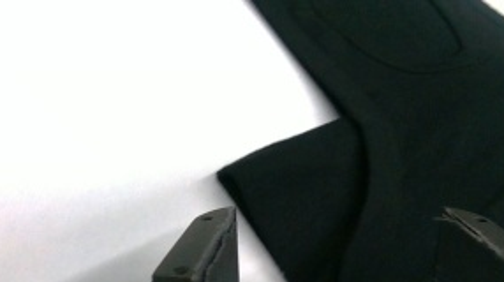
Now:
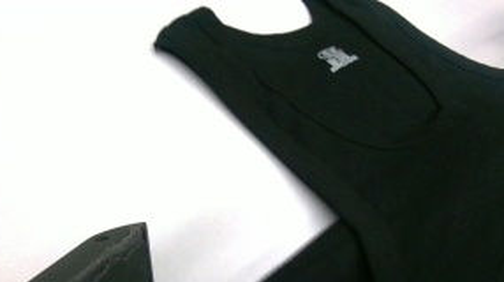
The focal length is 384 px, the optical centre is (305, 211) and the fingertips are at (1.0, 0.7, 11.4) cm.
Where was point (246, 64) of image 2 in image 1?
out of view
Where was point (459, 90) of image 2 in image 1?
[484, 38]
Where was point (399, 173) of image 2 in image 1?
[411, 91]
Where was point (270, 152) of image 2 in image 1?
[284, 44]
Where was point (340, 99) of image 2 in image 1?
[366, 19]
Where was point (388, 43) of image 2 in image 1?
out of view
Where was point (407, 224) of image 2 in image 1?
[412, 134]
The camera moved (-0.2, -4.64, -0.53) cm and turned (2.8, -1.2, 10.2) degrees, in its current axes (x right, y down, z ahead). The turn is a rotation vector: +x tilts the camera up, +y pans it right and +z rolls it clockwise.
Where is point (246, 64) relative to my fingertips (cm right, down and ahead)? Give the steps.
Match in image 1: out of view, so can't triangulate
Estimated depth ≈ 26.1 cm
Right of the camera = (x − centre x) × depth / focal length = (246 − 305) × 26.1 / 384 = -4.0 cm
Down from the camera = (y − centre y) × depth / focal length = (64 − 211) × 26.1 / 384 = -10.0 cm
Offset = (right, down, depth) − fingertips = (-4.0, -10.0, 26.1) − (1.0, 0.7, 11.4) = (-5.0, -10.7, 14.7) cm
Between the fingers? no
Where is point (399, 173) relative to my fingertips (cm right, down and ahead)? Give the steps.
Match in image 1: (411, 91)
Lens distortion: small
Without the rotation = (411, 91) rotated by (-2.8, 1.2, -10.2) degrees = (397, 93)
Disparity in y = 93 − 173 = -80 px
Pixels from centre = 93 − 211 = -118 px
Depth = (focal length × move down − pixels from centre × move ahead) / disparity = (384 × (-4.64) − (-118) × (-0.53)) / (-80) = (-1781.76 − 62.54) / (-80) = -1844.3 / (-80) = 23.1 cm
Right of the camera = (x − centre x) × depth / focal length = (399 − 305) × 23.1 / 384 = 5.7 cm
Down from the camera = (y − centre y) × depth / focal length = (173 − 211) × 23.1 / 384 = -2.3 cm
Offset = (right, down, depth) − fingertips = (5.7, -2.3, 23.1) − (1.0, 0.7, 11.4) = (4.7, -3.0, 11.7) cm
Between the fingers? no
